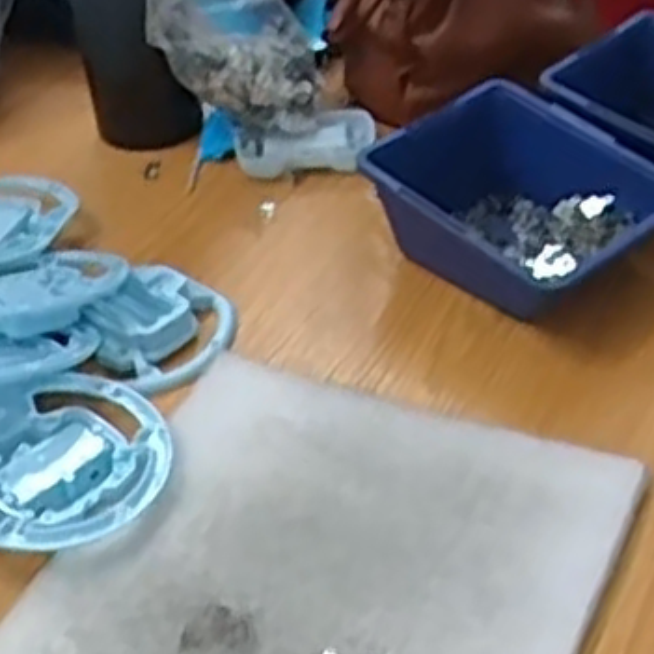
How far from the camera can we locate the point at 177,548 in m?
0.50

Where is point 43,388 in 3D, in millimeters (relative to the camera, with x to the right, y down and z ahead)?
(-134, 29, 557)

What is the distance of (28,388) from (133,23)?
0.28 m

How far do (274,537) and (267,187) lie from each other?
0.28 m

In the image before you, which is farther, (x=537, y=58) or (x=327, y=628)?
(x=537, y=58)

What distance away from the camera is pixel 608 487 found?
51.6cm

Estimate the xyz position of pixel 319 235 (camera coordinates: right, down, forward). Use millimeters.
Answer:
(-4, -54, 695)

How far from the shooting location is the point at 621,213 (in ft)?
2.10

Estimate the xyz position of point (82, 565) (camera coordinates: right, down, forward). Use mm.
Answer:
(-103, 101, 502)

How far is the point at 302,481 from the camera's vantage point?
0.53m

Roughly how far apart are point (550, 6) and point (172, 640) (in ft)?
1.58

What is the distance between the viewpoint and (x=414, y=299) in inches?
25.30

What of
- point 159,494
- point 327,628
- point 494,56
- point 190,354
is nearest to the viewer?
point 327,628

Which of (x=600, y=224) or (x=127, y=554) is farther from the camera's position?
(x=600, y=224)

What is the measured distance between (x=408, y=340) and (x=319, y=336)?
0.05 meters

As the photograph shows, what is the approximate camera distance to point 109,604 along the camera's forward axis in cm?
48.4

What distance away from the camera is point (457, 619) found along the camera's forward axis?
1.525 feet

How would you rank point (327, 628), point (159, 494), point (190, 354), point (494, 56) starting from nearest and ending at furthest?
point (327, 628), point (159, 494), point (190, 354), point (494, 56)

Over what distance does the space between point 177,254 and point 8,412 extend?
6.94 inches

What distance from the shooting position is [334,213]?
2.318 feet

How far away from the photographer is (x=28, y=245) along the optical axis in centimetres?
66.7

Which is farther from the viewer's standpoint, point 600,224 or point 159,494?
point 600,224
